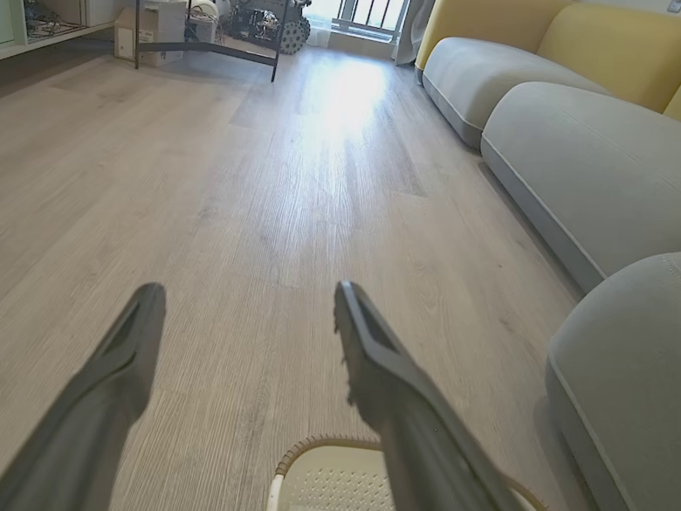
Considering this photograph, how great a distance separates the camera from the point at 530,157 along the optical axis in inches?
56.48

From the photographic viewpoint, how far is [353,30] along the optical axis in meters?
3.678

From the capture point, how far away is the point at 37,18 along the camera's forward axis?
149.5 centimetres

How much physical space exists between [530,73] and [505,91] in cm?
12.9

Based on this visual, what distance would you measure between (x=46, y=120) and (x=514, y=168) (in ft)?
5.133

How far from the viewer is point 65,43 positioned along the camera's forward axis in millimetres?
2040

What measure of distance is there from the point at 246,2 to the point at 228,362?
3203 millimetres

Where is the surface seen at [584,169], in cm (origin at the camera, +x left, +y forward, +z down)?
(-60.6, 118.6, -22.0)

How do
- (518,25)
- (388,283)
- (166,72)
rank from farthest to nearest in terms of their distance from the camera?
(518,25)
(166,72)
(388,283)

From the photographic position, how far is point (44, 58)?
1.753 metres

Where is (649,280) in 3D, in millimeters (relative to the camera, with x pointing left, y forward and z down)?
(-398, 627, 32)

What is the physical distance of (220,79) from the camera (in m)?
2.087

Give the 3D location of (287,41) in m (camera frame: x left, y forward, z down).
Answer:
(0.387, 3.063, -1.575)

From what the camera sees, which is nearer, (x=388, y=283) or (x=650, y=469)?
(x=650, y=469)

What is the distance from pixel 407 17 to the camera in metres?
3.458

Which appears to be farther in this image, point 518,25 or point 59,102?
point 518,25

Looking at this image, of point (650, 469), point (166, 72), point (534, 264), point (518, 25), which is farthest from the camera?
point (518, 25)

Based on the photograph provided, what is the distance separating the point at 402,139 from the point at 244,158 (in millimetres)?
821

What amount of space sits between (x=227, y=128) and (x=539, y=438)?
1344 mm

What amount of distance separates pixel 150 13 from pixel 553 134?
179.0 cm

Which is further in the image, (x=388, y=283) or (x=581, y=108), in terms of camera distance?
(x=581, y=108)

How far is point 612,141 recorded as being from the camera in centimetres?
116.8

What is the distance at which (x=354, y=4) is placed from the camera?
365.9cm
